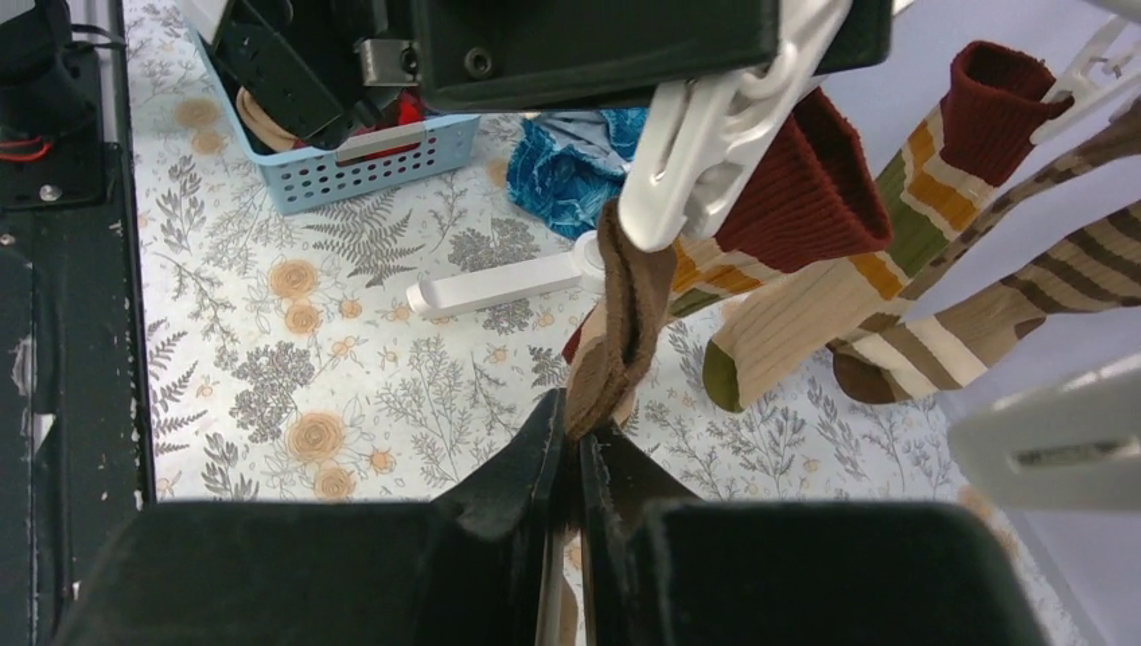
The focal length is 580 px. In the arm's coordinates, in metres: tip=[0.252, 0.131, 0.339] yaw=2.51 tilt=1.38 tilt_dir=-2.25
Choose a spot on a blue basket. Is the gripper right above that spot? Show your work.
Blue basket: pixel (311, 175)
Where the gripper would land: (572, 401)
Error right in the picture ≈ -0.169 m
Error up in the picture ≈ 0.306 m
Picture right, in the arm's axes = (cos(yaw), sin(yaw)) = (cos(2.51), sin(2.51)) = (-0.807, 0.590)
Picture up, in the arm's axes = (-sin(yaw), cos(yaw)) = (-0.590, -0.807)
Move = error right × picture right + error up × picture up = -0.169 × (-0.807, 0.590) + 0.306 × (-0.590, -0.807) = (-0.044, -0.347) m
Goal = tip + move = (0.252, 0.131) + (-0.044, -0.347) = (0.208, -0.216) m
Length of the move = √((-0.044)² + (-0.347)²) = 0.350 m
Lined up (within 0.02 m)? 0.350 ≥ 0.02, so no
